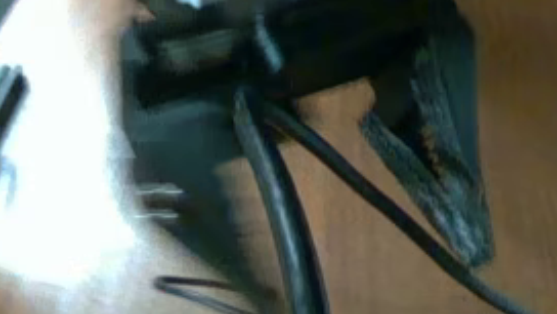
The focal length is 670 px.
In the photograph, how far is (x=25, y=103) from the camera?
689 mm

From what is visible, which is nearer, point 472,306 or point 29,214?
point 472,306

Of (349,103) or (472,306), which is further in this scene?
(349,103)

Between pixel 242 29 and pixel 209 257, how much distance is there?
6.7cm

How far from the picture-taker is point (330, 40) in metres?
0.198

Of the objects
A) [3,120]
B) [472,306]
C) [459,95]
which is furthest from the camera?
[3,120]

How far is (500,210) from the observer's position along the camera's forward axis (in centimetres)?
59.1

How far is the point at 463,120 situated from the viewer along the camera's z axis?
21.1 cm

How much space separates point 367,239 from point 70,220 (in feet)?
0.840

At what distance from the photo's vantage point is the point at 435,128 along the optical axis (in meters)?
0.219

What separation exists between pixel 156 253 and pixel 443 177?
1.237 ft

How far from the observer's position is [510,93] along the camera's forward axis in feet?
2.313

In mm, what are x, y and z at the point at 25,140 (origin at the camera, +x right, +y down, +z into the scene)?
(-240, -15, 651)

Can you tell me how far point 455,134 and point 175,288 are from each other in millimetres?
370

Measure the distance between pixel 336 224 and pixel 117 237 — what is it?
187 millimetres

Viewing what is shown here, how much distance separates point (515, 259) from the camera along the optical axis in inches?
21.74

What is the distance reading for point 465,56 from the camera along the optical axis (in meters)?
0.213

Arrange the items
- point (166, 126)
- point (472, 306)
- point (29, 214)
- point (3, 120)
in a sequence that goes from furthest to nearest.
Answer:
point (3, 120), point (29, 214), point (472, 306), point (166, 126)

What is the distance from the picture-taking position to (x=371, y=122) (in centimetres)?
25.6

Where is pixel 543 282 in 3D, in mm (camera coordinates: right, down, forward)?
(221, 104, 537)

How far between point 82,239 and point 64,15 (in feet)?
1.107

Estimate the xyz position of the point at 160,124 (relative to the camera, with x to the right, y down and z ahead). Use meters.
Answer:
(-0.033, -0.009, 0.190)

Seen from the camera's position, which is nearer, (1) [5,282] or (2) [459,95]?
(2) [459,95]
